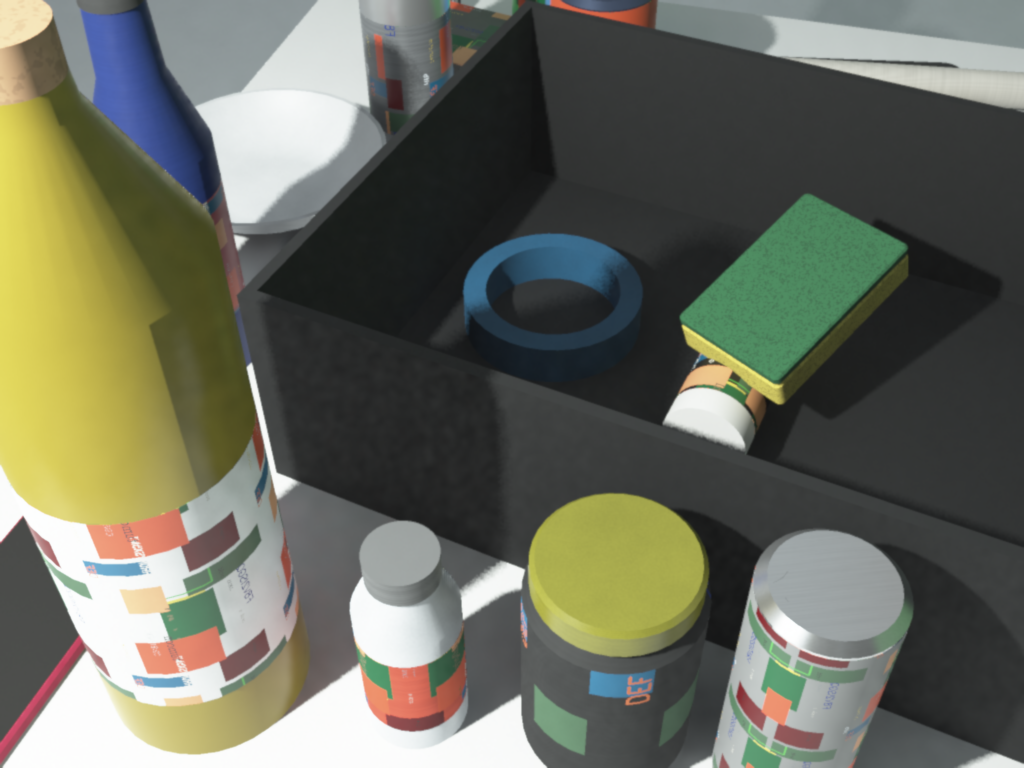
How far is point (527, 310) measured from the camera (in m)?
0.696

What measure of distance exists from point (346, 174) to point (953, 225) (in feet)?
1.241

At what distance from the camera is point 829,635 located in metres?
0.386

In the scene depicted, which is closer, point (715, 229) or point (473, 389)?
point (473, 389)

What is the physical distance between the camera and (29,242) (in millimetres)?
329

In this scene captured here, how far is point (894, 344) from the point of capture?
674 mm

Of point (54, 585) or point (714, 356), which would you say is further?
point (714, 356)

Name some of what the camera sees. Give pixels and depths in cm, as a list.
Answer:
- bowl (287, 153): 80.9 cm
- sponge (795, 296): 58.9 cm

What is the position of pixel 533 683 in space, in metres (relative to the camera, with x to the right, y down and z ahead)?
(0.008, 0.115, 0.459)

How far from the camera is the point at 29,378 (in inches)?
13.60

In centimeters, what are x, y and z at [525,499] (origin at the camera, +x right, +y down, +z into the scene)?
(0.6, 5.1, 53.2)

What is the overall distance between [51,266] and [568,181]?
0.494 m

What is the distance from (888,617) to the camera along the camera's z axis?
1.281 feet

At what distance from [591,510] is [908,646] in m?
0.146

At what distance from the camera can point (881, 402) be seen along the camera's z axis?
64.2 cm

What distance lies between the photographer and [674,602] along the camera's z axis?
419 millimetres

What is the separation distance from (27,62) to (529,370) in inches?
14.73
